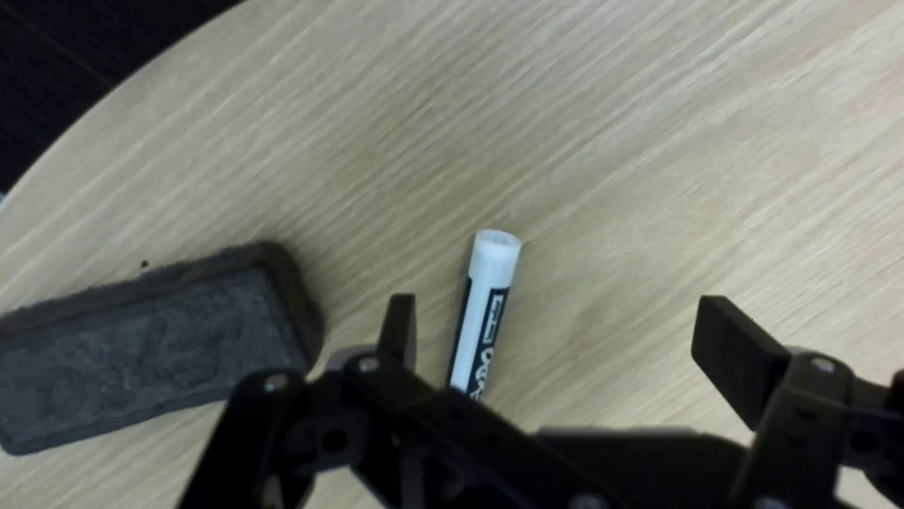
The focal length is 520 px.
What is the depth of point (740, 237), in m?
0.220
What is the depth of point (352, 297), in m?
0.215
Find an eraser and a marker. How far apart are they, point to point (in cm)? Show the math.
Eraser: at (148, 353), depth ≈ 18.6 cm
Marker: at (487, 305), depth ≈ 20.1 cm
Offset across the image ≈ 12.3 cm
Depth offset = 20.1 - 18.6 = 1.5 cm
Distance = √(offset across the image² + depth offset²) = √(12.3² + 1.5²) = 12.4 cm
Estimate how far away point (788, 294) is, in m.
0.232
